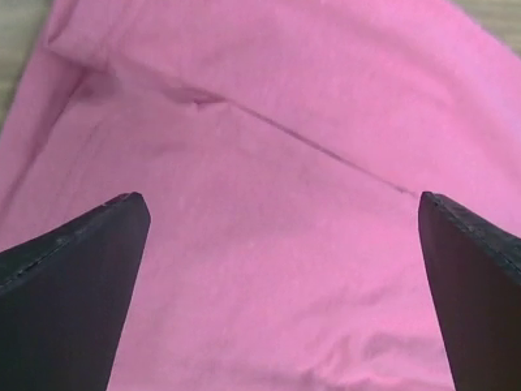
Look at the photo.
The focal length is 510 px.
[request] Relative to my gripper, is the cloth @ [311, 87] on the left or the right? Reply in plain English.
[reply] Relative to my fingers, the cloth @ [311, 87] is on my right.
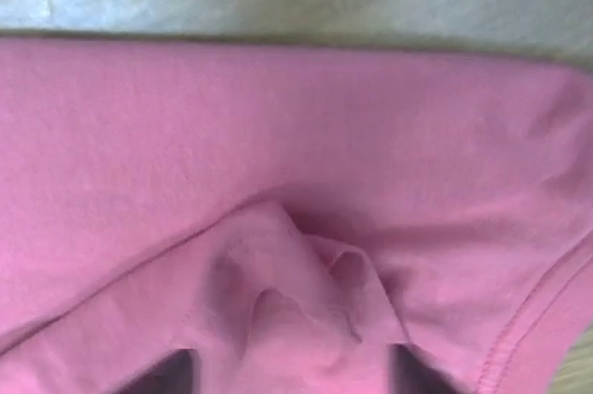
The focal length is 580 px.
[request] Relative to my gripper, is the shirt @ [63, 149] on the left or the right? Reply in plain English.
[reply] Relative to my fingers, the shirt @ [63, 149] is on my left.
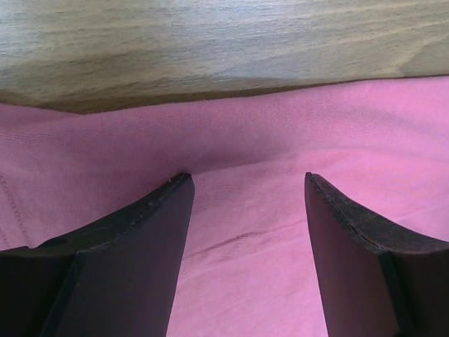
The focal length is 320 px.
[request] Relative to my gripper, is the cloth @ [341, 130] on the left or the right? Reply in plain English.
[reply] Relative to my fingers, the cloth @ [341, 130] is on my right.
